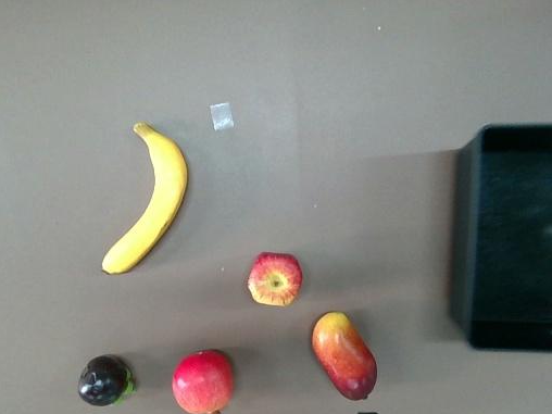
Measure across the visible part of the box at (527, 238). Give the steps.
Physical size ≈ 27.8 cm
Opposite edges: (527, 125), (527, 350)
Apparent size = 350 - 125 = 225 px
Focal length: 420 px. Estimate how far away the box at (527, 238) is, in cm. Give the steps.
Distance from the camera = focal length * physical size / apparent size = 420 * 27.8 / 225 = 51.9 cm
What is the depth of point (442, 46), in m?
0.50
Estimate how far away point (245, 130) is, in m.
0.52
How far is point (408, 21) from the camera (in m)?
0.50
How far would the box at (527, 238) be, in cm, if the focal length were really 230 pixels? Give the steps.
Distance from the camera = focal length * physical size / apparent size = 230 * 27.8 / 225 = 28.4 cm
